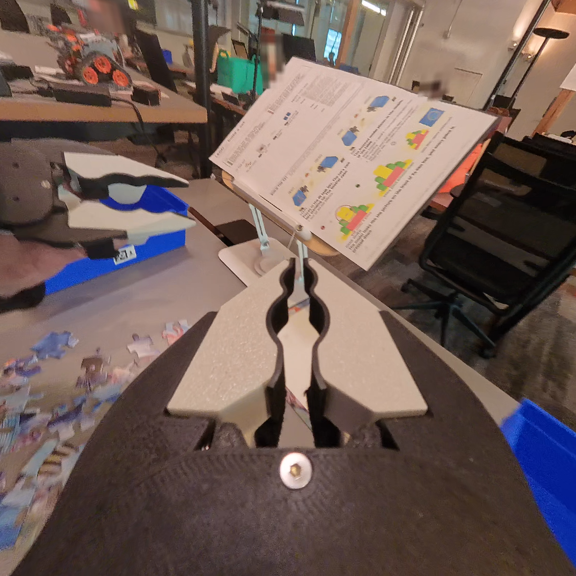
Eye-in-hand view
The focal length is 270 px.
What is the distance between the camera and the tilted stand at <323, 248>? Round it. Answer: approximately 17 inches
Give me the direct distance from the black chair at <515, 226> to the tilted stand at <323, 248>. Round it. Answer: approximately 42 inches
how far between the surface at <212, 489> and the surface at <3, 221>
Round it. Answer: approximately 11 inches
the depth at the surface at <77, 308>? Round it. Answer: approximately 18 inches
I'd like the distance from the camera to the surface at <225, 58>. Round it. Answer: approximately 105 inches
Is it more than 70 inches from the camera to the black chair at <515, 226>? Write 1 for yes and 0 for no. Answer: 0
